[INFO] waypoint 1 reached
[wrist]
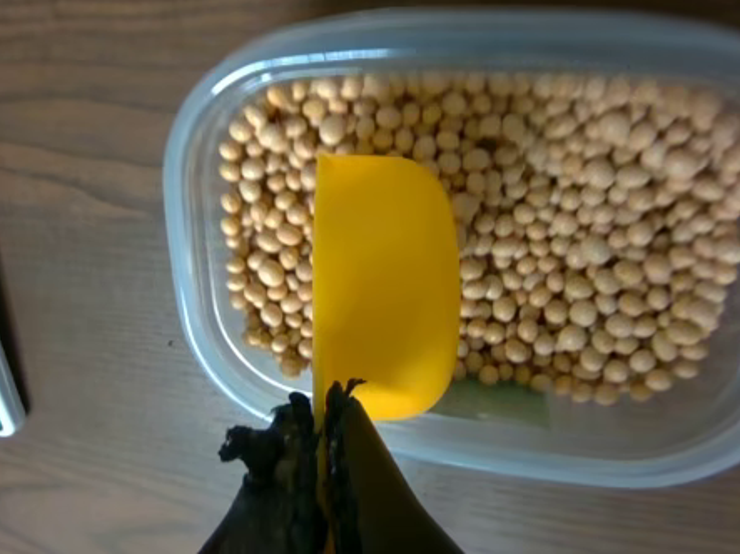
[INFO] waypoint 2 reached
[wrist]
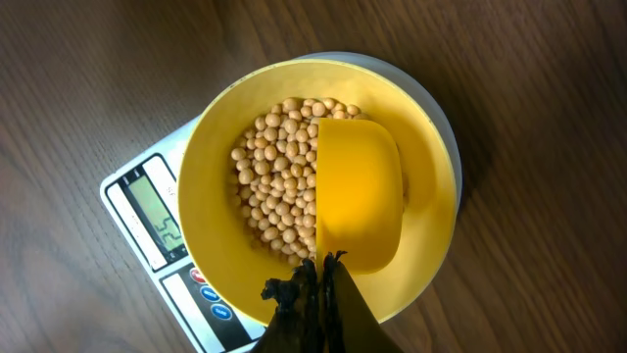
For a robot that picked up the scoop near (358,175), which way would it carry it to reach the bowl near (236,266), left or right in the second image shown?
left
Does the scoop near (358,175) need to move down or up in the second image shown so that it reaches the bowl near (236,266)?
down
